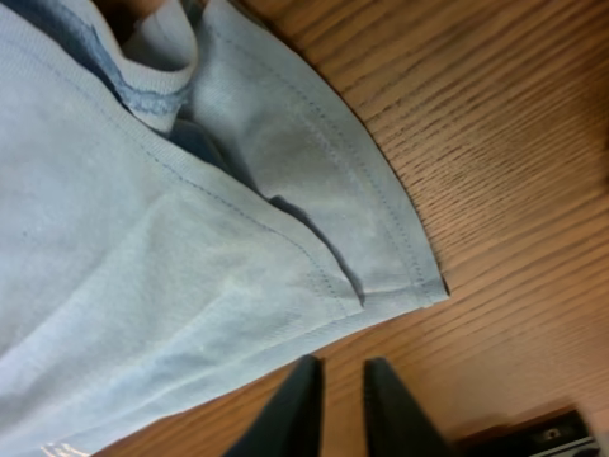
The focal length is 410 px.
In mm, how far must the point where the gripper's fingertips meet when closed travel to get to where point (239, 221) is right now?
90

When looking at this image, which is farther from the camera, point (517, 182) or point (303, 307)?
point (303, 307)

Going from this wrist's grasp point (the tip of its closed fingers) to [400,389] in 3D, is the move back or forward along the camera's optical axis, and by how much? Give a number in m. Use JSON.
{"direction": "back", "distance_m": 0.021}

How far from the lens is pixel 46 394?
248 millimetres

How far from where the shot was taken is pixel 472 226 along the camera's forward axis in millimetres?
177

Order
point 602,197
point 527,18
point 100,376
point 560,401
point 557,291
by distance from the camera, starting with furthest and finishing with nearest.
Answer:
point 560,401 → point 100,376 → point 557,291 → point 602,197 → point 527,18

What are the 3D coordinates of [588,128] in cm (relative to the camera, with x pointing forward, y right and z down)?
(14.8, 10.9, -3.8)

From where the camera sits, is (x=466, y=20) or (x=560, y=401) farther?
(x=560, y=401)

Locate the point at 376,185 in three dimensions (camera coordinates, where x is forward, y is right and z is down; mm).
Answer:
(163, 29, -17)

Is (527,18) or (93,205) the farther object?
(93,205)

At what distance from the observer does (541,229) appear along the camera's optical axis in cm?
17.9

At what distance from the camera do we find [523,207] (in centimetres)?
17.1

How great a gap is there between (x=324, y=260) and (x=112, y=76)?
108 millimetres

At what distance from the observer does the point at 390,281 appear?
7.79 inches

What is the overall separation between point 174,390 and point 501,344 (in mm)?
196

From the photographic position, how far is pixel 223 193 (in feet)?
0.525

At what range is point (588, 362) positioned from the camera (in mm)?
249

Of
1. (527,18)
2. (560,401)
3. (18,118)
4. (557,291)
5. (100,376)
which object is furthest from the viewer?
(560,401)

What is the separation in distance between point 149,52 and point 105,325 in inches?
5.58

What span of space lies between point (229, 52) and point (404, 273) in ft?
0.403

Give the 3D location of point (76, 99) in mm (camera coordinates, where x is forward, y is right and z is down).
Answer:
(140, -74, -42)

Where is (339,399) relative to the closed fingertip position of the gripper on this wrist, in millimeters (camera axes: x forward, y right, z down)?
(172, 15, 77)

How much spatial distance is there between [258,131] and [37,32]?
2.73 inches

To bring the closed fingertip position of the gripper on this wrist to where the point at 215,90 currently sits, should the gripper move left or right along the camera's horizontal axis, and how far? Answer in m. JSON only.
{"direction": "left", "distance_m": 0.038}

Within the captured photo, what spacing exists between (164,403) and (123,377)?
0.034 metres

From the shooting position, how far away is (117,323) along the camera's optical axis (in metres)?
0.211

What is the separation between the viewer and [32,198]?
0.548 feet
